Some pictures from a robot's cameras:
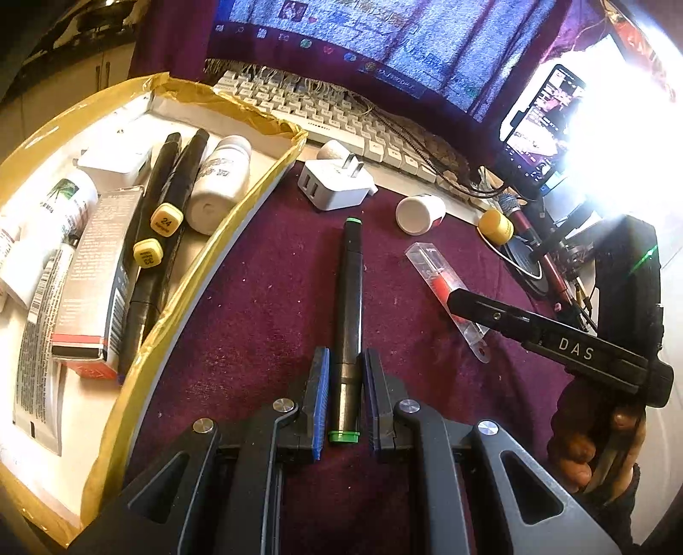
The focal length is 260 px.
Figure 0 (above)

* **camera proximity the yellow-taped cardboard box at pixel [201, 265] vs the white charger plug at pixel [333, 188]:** the yellow-taped cardboard box
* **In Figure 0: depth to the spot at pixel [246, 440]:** 0.062 m
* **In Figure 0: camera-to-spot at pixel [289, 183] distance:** 0.198 m
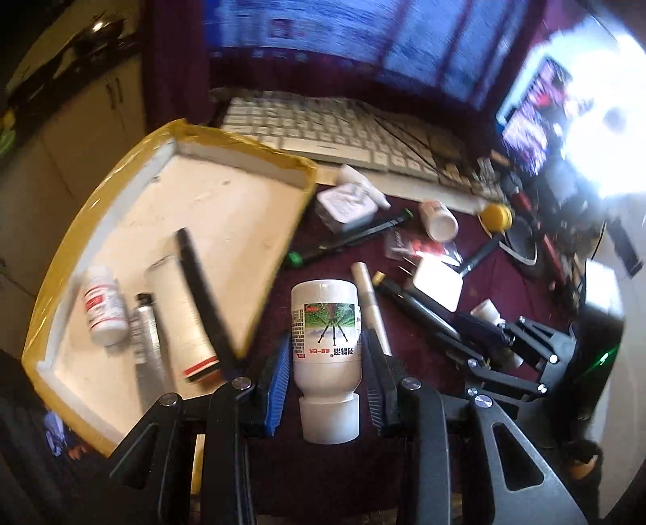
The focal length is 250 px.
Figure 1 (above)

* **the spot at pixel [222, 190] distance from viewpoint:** 0.231 m
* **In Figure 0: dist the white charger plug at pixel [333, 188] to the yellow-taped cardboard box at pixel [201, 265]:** 0.119 m
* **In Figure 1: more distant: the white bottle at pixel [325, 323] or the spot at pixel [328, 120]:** the spot at pixel [328, 120]
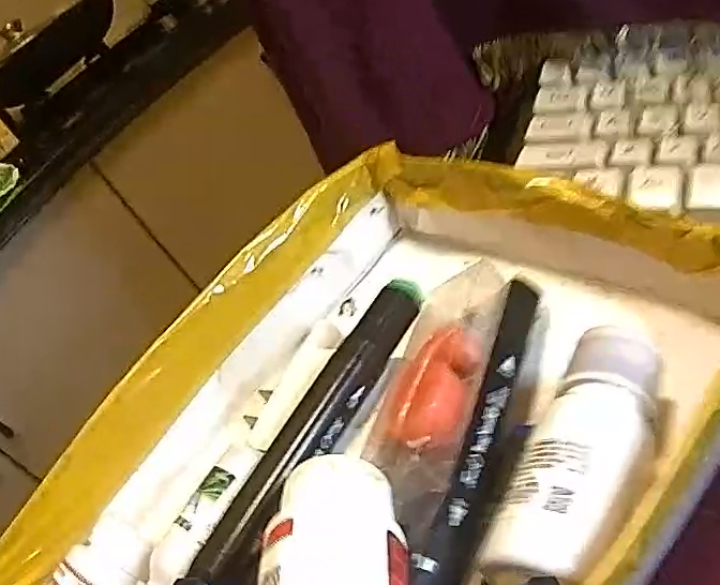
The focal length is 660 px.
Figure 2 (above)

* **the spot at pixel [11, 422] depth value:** 0.812 m
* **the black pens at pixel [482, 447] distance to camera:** 0.174 m
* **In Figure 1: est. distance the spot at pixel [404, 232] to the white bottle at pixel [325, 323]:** 0.172 m
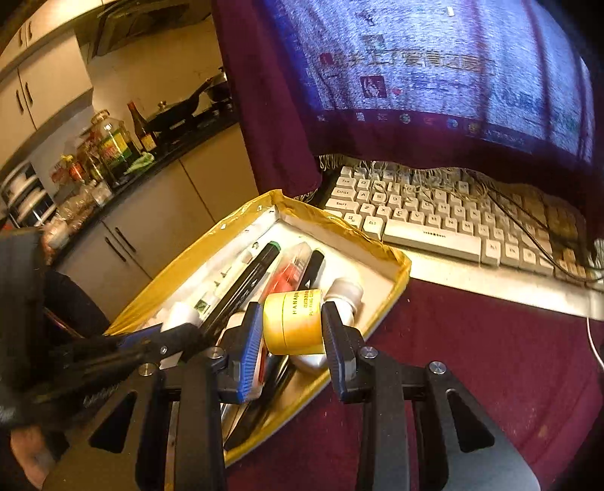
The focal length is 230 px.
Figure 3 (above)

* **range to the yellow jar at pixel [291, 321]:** 0.115 m
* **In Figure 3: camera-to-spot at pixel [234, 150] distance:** 0.974 m
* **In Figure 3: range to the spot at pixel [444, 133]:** 0.193 m
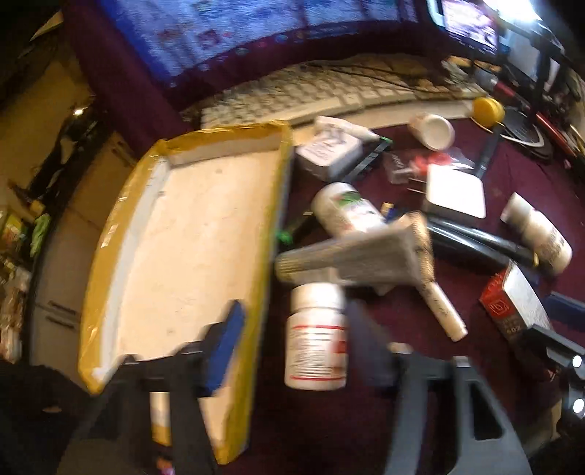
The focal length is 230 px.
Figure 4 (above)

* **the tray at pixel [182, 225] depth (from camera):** 0.230 m
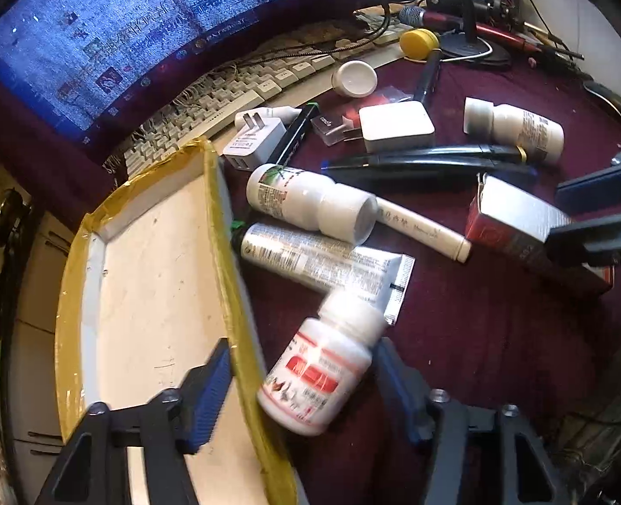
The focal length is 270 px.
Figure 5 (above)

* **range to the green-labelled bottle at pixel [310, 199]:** 0.147 m
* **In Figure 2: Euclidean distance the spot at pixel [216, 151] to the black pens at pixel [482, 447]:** 0.935 m
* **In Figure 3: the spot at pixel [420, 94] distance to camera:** 0.192 m
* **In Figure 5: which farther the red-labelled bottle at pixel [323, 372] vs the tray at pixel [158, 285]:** the tray
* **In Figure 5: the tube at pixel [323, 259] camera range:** 0.144 m
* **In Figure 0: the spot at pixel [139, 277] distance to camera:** 0.093 m
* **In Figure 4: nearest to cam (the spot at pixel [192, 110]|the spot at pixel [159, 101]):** the spot at pixel [159, 101]
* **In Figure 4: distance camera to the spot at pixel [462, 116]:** 0.205 m
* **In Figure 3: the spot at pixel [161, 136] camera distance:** 0.903 m
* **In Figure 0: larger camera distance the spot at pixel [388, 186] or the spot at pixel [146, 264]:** the spot at pixel [388, 186]
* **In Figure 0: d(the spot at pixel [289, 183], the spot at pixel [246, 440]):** 0.187 m
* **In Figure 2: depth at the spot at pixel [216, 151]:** 1.030 m
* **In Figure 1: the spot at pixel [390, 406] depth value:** 0.070 m
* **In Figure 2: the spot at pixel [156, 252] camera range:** 0.965 m
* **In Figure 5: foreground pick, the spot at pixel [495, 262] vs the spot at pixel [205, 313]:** the spot at pixel [495, 262]
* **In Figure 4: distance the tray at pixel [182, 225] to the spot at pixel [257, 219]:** 0.093 m
